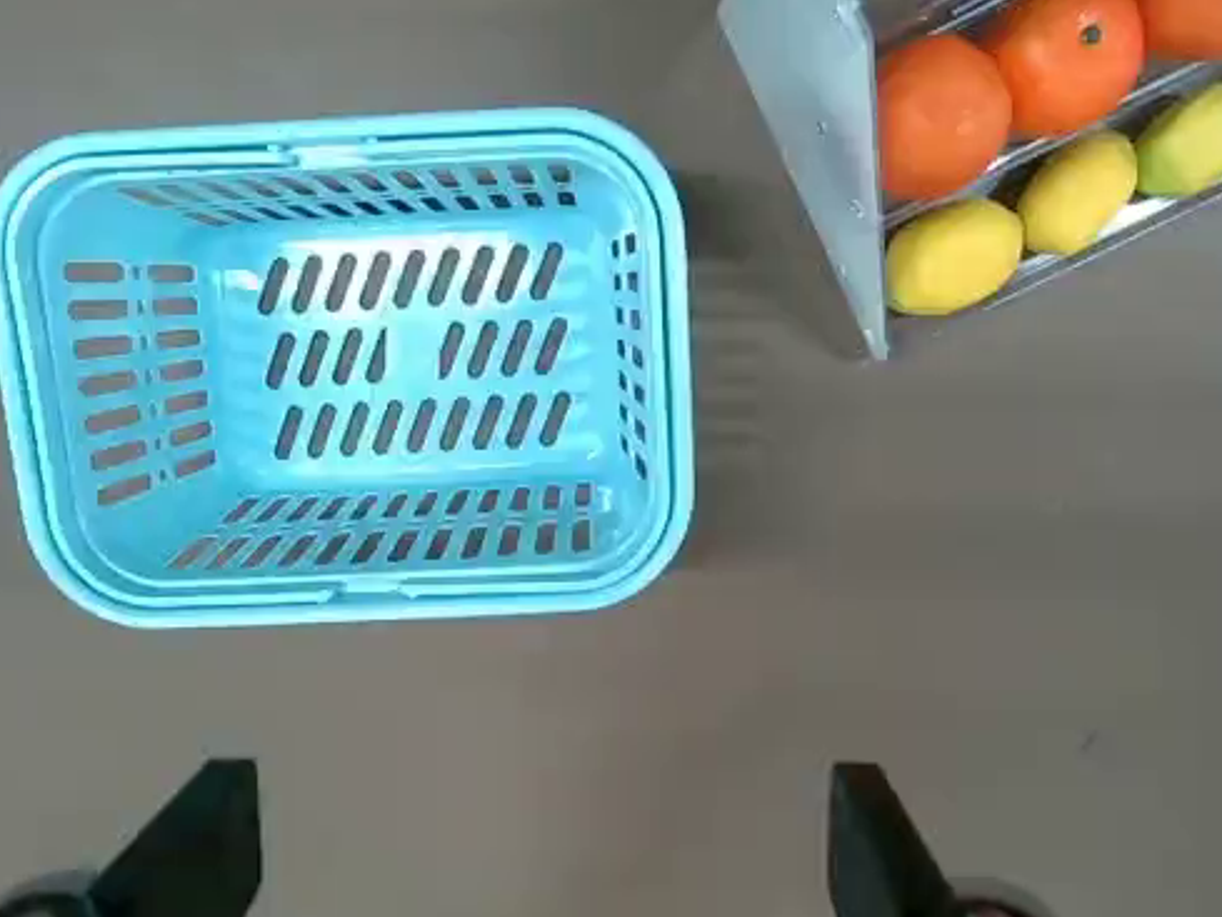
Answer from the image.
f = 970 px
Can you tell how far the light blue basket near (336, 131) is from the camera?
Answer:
43.3 centimetres
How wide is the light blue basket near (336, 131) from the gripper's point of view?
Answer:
32.1 centimetres
